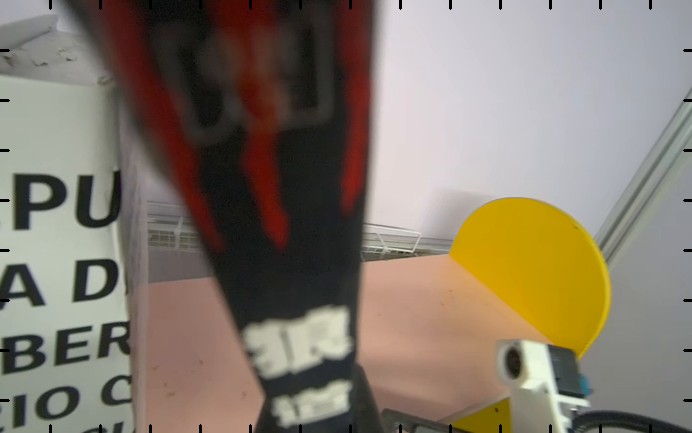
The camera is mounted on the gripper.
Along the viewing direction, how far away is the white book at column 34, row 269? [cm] 7.8
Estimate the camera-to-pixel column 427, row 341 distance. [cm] 36.6
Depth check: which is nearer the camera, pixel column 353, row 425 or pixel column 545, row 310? pixel column 353, row 425
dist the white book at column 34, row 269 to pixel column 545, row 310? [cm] 49.6
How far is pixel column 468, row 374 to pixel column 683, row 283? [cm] 54.6
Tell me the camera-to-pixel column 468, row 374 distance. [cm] 34.4
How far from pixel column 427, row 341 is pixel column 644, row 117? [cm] 57.2
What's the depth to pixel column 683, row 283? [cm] 63.5
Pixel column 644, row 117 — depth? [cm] 61.6
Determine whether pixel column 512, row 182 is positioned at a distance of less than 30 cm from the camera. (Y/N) N
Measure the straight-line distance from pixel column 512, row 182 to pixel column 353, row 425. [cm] 62.2
